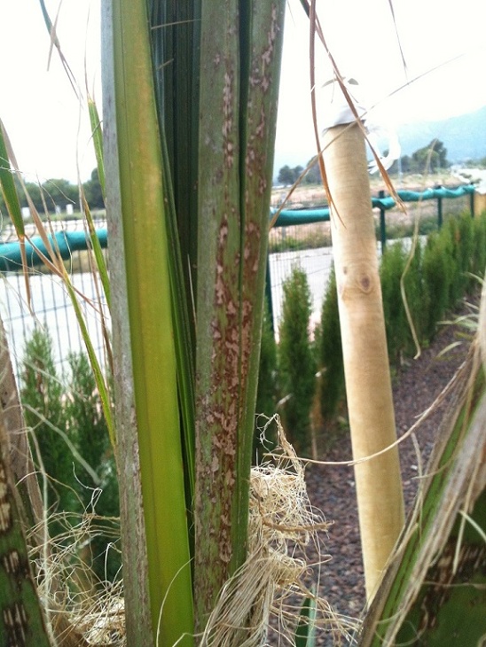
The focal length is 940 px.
the depth at the point at (158, 227)? Reply in plain English.
Answer:
The picture puts the point at (158, 227) at a depth of 1.23 m.
the depth at the wooden stake? Reply in plain English.
Answer:
The picture puts the wooden stake at a depth of 1.78 m.
the depth at the green shrub at (82, 436)? Reply in plain English.
Answer:
The picture puts the green shrub at (82, 436) at a depth of 2.82 m.
the depth at the point at (244, 196)? Reply in plain English.
Answer:
The picture puts the point at (244, 196) at a depth of 1.22 m.
the depth at the point at (235, 278)? Reply in plain English.
Answer:
The picture puts the point at (235, 278) at a depth of 1.22 m.
the depth at the point at (220, 217)? Reply in plain English.
Answer:
The picture puts the point at (220, 217) at a depth of 1.22 m.
